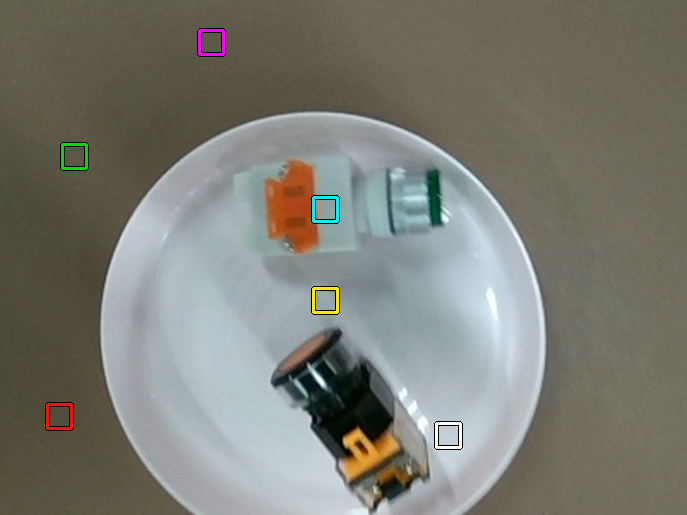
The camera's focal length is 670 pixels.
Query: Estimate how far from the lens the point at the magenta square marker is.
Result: about 29.1 cm
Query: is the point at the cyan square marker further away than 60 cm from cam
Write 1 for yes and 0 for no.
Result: 0
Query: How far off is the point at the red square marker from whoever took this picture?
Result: about 30.7 cm
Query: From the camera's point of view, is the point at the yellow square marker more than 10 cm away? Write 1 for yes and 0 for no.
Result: 1
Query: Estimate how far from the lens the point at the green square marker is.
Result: about 30.2 cm
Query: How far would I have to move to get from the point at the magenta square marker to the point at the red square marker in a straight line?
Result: about 18.3 cm
